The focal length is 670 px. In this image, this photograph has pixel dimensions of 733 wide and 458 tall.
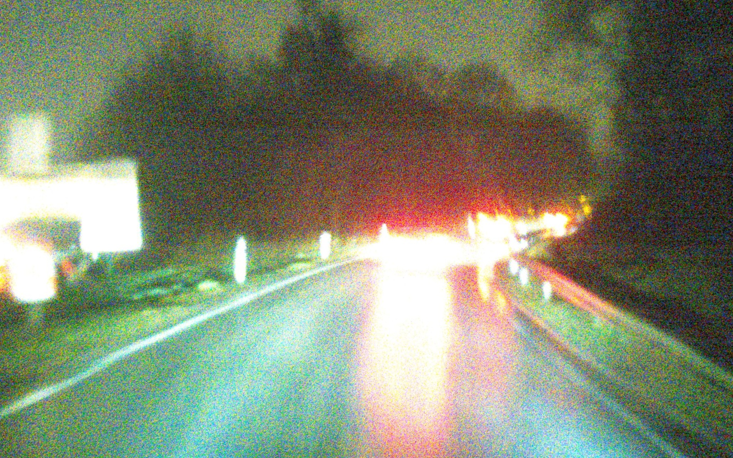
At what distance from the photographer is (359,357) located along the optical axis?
8023mm

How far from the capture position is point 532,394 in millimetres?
6619

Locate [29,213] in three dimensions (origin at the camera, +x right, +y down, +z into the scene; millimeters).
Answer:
(-4976, -218, 9921)

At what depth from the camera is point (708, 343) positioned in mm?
9064

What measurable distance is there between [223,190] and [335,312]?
88.6 ft

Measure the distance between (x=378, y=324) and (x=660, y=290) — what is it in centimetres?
766

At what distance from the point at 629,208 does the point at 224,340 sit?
21902 millimetres

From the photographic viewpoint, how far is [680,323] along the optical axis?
1180 cm

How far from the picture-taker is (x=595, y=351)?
28.7ft

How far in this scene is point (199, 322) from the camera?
427 inches

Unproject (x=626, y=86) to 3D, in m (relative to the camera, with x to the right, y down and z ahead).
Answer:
(6.00, -3.14, 15.54)

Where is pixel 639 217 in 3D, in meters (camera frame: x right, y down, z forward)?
(9.17, -0.37, 22.60)

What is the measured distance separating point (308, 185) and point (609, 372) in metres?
28.9

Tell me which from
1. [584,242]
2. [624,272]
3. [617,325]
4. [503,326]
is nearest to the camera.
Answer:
[617,325]

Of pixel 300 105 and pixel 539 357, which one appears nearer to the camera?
pixel 539 357

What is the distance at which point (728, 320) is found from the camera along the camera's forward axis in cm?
1203

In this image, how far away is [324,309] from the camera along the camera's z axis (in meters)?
12.4

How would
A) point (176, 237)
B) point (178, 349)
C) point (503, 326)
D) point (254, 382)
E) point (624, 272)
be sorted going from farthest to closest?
point (176, 237), point (624, 272), point (503, 326), point (178, 349), point (254, 382)

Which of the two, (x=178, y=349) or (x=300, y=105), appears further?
(x=300, y=105)

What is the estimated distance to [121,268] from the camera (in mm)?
31709

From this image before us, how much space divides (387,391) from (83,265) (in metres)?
27.9

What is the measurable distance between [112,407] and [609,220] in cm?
2130
